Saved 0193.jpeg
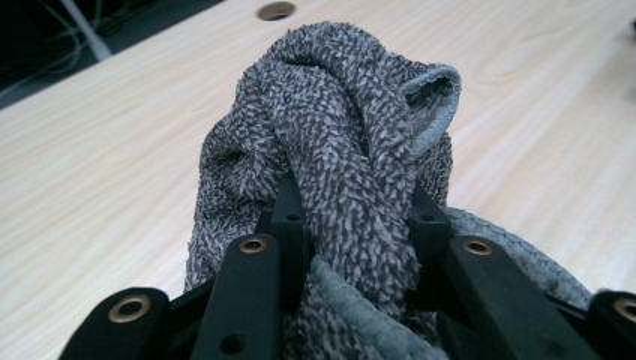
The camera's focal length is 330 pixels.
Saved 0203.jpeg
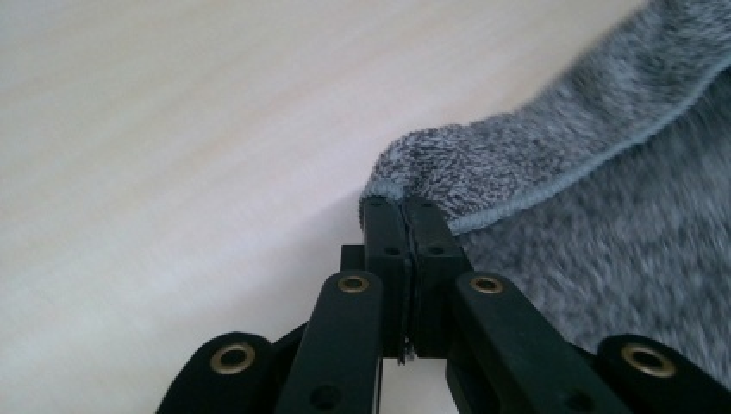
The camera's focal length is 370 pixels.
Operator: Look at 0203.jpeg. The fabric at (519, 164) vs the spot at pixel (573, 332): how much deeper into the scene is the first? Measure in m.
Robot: 0.029 m
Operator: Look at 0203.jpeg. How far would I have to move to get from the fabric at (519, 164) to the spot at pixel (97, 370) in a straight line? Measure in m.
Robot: 0.176 m
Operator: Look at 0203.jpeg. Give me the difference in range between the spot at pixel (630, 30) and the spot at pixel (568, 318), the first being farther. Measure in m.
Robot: 0.076 m
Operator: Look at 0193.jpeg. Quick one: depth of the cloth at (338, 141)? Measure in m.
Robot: 0.082 m
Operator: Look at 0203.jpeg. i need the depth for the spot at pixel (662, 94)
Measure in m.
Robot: 0.184 m
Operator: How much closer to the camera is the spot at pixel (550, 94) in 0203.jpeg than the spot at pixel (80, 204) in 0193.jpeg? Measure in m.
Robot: 0.055 m
